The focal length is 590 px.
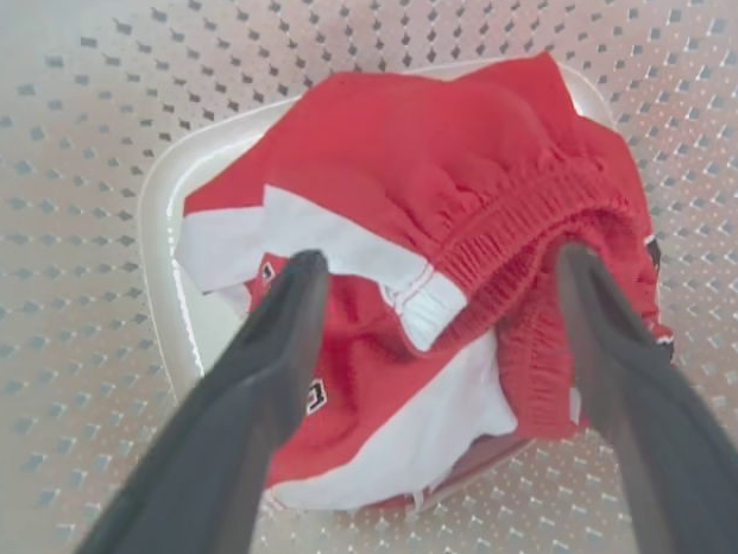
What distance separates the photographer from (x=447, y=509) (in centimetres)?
25.1

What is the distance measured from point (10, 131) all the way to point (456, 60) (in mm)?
190

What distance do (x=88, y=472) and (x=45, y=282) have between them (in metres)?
0.068

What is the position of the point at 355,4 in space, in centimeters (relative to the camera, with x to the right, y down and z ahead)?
(-0.6, -11.3, 23.9)

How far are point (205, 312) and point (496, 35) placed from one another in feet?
0.651

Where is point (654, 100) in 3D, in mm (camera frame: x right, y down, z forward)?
(138, -85, 265)

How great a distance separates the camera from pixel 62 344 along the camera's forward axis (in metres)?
0.228

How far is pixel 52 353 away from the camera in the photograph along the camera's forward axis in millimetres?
222

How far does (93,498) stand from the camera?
21.7 centimetres

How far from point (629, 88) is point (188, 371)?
0.256m

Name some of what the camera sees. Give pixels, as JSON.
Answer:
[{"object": "clothes", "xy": [436, 137]}]

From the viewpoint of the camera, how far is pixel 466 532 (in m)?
0.234

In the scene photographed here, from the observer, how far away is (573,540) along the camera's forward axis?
208 millimetres

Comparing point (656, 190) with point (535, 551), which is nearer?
point (535, 551)

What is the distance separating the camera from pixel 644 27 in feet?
0.788

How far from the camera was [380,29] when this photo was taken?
260mm
